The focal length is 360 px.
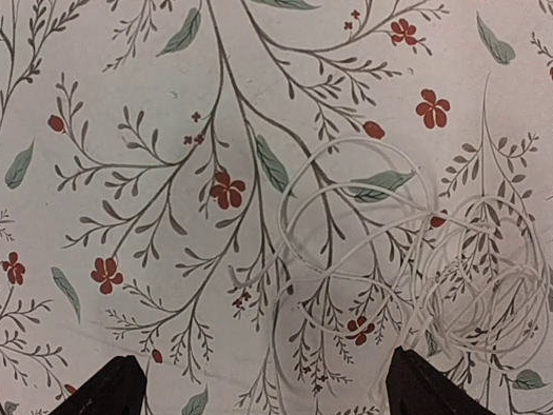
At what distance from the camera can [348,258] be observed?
0.502ft

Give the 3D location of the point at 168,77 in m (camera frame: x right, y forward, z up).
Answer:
(-0.047, 0.143, 0.056)

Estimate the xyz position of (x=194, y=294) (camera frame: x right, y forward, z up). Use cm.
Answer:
(-3.7, 15.8, -4.0)

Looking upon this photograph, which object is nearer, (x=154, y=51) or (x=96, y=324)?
(x=154, y=51)

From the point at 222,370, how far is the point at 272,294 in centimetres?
4.9

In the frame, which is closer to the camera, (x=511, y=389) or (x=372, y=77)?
(x=372, y=77)

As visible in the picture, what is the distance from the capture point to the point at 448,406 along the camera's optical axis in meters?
0.06

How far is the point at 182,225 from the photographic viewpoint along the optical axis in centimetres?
15.3

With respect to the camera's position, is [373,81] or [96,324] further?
[96,324]

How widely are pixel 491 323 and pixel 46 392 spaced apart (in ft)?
0.85

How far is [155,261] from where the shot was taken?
15.6 centimetres

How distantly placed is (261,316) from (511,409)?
0.558ft

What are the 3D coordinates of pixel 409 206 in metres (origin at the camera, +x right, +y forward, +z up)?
(0.058, 0.149, 0.000)

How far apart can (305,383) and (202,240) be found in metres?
0.09

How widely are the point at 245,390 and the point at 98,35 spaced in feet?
0.62

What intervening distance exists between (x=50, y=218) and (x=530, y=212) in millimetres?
238

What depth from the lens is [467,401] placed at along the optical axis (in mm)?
64

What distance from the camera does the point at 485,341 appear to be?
0.518 feet

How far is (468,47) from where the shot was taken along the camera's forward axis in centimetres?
13.7

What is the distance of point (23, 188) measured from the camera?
15.3cm

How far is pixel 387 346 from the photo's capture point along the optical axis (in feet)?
0.52
